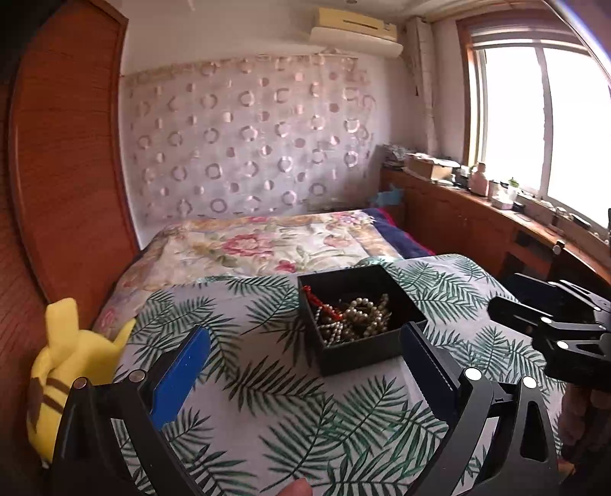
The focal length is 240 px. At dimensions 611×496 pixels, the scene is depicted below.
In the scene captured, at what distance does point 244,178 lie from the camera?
1932 millimetres

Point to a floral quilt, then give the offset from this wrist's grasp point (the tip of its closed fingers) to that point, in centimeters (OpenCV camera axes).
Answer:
(267,244), offset (-18.6, -10.9, 103.3)

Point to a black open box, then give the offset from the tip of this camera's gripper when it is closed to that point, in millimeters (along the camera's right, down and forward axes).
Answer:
(363, 349), offset (61, 59, 96)

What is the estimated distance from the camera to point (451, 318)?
306 millimetres

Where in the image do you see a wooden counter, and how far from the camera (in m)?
(477, 214), 1.151 m

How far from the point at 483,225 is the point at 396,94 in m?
1.59

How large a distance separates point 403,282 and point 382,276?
0.09 metres

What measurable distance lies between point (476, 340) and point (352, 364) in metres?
0.20

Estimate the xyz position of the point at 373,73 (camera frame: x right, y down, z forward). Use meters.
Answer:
(0.648, -1.777, 1.647)

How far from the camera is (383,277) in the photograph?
12.87 inches

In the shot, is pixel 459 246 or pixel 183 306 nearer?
pixel 183 306

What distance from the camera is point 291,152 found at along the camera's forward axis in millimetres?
1918

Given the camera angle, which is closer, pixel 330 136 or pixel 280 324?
pixel 280 324

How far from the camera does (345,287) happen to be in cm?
33.3

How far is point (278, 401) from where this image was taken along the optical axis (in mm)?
214

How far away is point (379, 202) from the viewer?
1820 mm

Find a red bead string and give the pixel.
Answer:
[323, 305]

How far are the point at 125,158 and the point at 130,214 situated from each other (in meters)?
1.05

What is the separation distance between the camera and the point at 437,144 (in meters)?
1.73

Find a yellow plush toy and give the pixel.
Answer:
(73,366)

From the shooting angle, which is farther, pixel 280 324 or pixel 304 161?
pixel 304 161

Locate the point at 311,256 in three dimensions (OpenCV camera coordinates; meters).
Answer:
(0.028, -0.014, 1.052)
